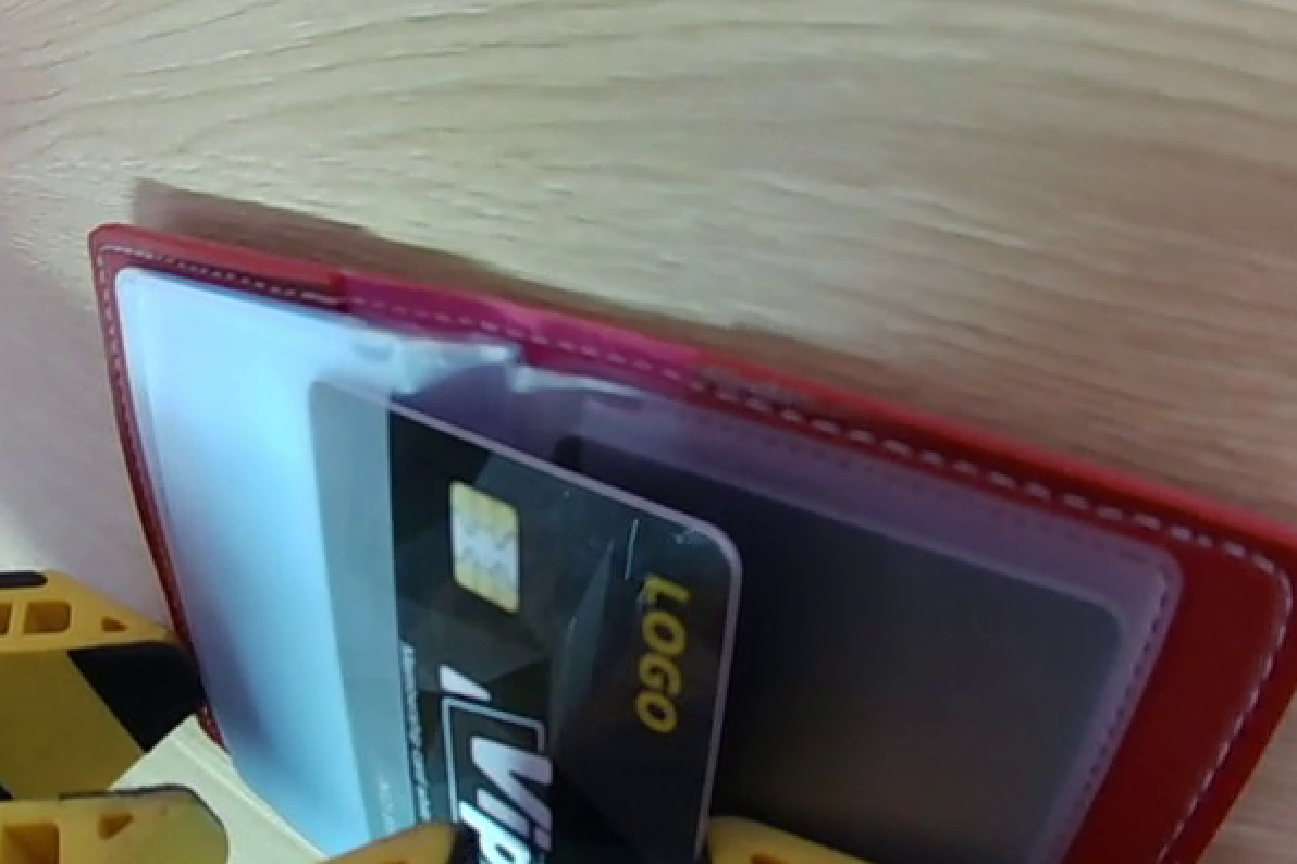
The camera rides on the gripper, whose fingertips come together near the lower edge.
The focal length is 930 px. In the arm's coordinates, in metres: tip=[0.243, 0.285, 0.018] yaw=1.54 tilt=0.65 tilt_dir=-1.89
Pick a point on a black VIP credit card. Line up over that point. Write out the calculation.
Black VIP credit card: at (560, 675)
Spot straight below the gripper: (593, 859)
Offset right in the image: about -0.004 m
Offset up in the image: about 0.024 m
Image right, in the arm's axes = (cos(yaw), sin(yaw)) = (cos(1.54), sin(1.54)) = (0.031, 1.000)
Image up, in the arm's axes = (-sin(yaw), cos(yaw)) = (-1.000, 0.031)
Move = offset right * image right + offset up * image up = -0.004 * (0.031, 1.000) + 0.024 * (-1.000, 0.031) = (-0.024, -0.003) m
New position = tip + move = (0.243, 0.285) + (-0.024, -0.003) = (0.219, 0.282) m
Distance to move = sqrt((-0.024)^2 + (-0.003)^2) = 0.024 m
Lined up before the move (within 0.02 m)? 0.024 >= 0.02, so no
